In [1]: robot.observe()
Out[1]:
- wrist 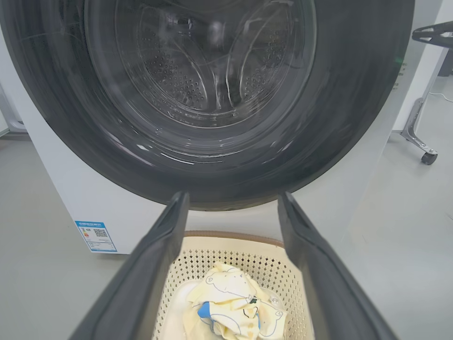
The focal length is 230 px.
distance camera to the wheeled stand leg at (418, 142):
97.2 cm.
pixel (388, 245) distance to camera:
61.0 cm.
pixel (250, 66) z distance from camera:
33.8 cm.
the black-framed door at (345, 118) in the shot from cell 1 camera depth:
29.5 cm.
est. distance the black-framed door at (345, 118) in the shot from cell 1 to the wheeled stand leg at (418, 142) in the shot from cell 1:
96.2 cm.
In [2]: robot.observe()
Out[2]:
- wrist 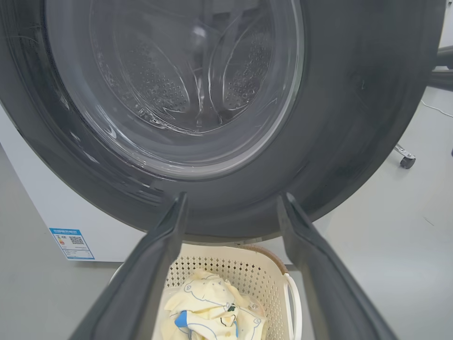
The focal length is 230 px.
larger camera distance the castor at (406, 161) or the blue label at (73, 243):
The castor.
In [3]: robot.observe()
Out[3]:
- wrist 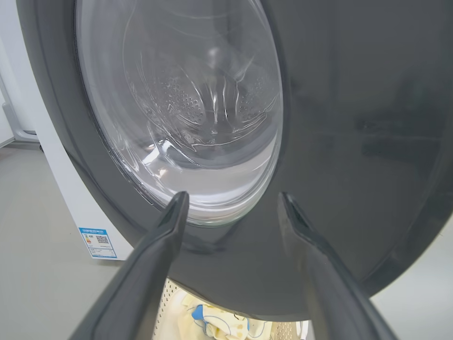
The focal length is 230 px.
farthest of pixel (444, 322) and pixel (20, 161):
Pixel (20, 161).
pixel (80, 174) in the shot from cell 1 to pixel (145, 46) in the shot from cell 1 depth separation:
9.0 cm.
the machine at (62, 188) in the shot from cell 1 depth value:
43.7 cm.
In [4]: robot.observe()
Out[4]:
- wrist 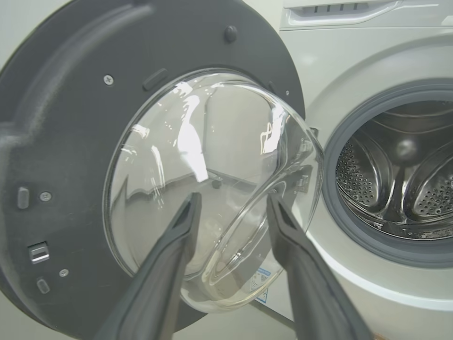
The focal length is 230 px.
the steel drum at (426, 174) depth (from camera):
62.8 cm.
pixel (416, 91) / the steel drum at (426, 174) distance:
41.0 cm.
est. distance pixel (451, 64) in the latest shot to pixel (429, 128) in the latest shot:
34.3 cm.
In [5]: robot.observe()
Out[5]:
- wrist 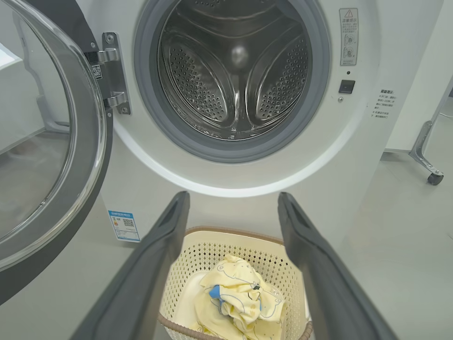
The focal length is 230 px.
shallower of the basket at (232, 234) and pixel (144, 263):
Pixel (144, 263).
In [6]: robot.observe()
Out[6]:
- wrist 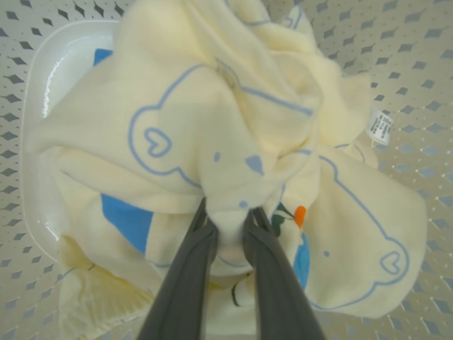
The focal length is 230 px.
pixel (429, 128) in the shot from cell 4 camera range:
58.1 cm.
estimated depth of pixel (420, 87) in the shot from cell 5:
92.3 cm.
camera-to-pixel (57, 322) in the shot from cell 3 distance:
48.6 cm.
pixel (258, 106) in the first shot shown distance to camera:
36.4 cm.
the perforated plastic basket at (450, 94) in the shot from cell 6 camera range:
18.7 cm.
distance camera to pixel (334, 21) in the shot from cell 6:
16.9 cm.
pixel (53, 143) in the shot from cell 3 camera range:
40.6 cm.
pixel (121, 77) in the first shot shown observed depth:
34.0 cm.
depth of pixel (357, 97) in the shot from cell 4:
39.7 cm.
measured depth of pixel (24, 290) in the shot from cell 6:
19.6 cm.
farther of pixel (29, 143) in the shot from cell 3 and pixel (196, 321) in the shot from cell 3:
Pixel (29, 143) in the shot from cell 3.
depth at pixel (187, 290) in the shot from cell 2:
39.6 cm.
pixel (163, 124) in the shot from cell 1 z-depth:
38.4 cm.
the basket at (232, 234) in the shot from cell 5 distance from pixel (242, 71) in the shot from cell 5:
46.7 cm.
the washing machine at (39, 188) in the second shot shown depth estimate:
41.1 cm.
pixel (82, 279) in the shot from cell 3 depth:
56.7 cm.
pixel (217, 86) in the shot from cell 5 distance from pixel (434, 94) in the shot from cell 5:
94.1 cm.
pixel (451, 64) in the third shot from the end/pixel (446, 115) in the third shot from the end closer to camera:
Pixel (451, 64) in the third shot from the end.
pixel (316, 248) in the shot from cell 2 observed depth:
7.5 cm.
